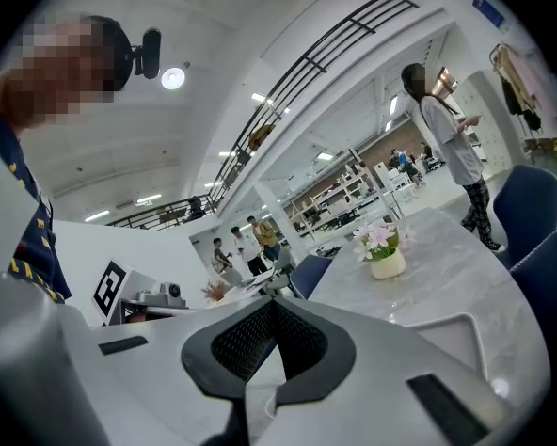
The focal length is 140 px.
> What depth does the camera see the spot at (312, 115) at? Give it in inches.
87.0 inches
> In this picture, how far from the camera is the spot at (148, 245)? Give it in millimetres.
2023 millimetres
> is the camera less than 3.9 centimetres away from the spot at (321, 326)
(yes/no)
No
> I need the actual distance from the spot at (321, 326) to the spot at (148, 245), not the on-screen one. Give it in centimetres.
312.0 centimetres
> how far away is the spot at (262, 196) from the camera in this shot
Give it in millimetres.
3420 millimetres
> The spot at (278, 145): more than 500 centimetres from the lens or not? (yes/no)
No
